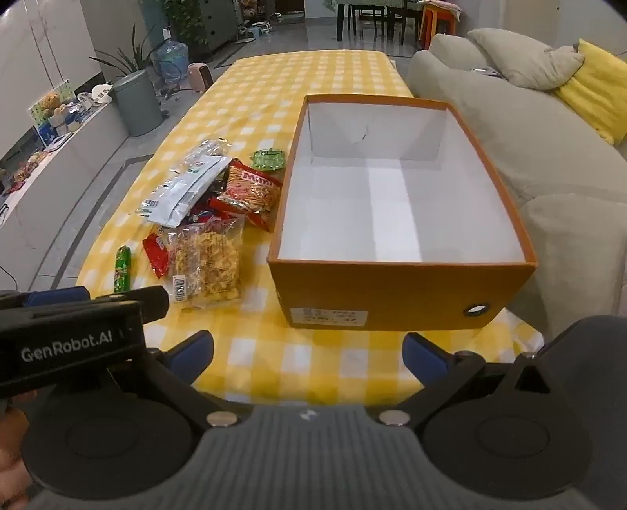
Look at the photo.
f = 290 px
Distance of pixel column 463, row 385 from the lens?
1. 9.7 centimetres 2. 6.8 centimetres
2
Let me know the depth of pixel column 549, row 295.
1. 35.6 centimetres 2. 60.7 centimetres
1
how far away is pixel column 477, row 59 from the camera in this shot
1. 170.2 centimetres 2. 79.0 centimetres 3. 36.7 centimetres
2
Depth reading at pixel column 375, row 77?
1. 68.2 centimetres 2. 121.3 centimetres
1
